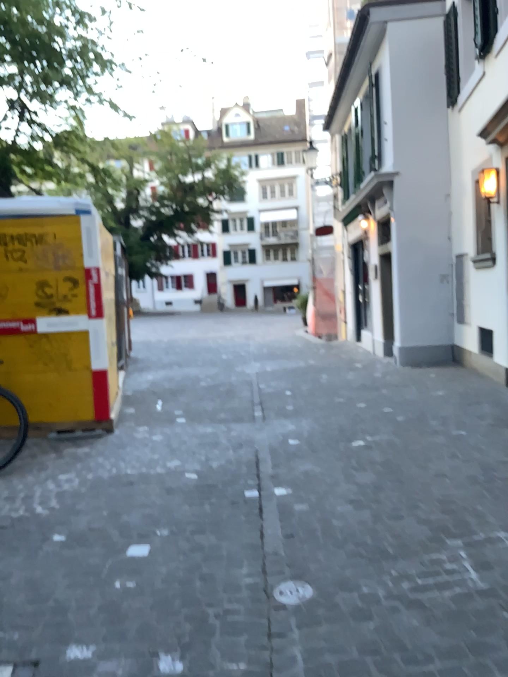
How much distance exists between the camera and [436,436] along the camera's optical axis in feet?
15.6

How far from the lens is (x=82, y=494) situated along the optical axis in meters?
4.01

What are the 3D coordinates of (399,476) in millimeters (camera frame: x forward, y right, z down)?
(3902, 1002, 991)

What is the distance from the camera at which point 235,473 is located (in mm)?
4332

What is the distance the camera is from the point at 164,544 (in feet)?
10.2

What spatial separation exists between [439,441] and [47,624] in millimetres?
3272

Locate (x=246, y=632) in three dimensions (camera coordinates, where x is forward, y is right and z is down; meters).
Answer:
(2.25, -0.03, 1.19)

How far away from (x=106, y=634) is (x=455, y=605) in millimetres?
1398

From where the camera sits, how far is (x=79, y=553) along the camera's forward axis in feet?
9.96

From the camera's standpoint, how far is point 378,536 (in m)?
2.98

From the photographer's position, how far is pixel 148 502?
12.4 feet

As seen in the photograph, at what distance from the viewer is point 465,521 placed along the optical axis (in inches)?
121

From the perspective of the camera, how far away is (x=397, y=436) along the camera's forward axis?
4.89 metres

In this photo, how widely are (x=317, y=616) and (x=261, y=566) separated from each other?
0.53 m

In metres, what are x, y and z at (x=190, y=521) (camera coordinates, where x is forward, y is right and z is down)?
(3.44, -0.38, 1.14)
